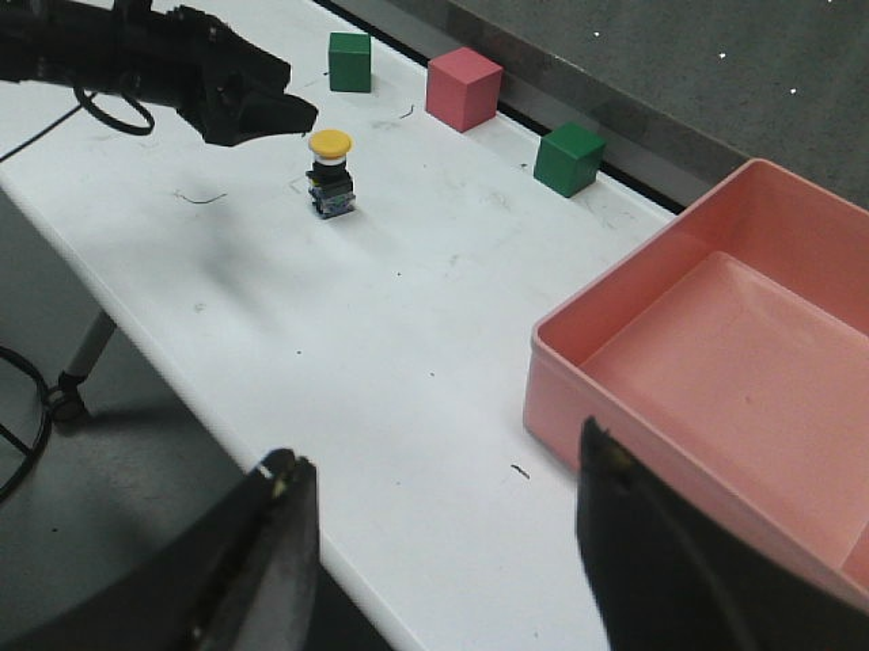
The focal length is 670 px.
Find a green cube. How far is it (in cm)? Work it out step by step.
Pixel: (572, 149)
Edge pixels: (553, 188), (582, 129)
Size in pixels = √((582 − 553)² + (188 − 129)²) = 66 px
Physical size ≈ 6.5 cm
Distance from the camera = focal length × physical size / size in pixels = 670 × 6.5 / 66 = 66.0 cm
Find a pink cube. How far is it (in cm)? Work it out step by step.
Pixel: (463, 87)
Edge pixels: (456, 127), (468, 49)
Size in pixels = √((468 − 456)² + (127 − 49)²) = 79 px
Physical size ≈ 8.6 cm
Distance from the camera = focal length × physical size / size in pixels = 670 × 8.6 / 79 = 72.9 cm
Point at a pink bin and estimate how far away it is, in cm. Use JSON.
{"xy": [716, 351], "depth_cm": 55.8}
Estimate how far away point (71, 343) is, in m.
1.386
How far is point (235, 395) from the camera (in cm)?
49.8
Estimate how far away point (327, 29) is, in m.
0.883
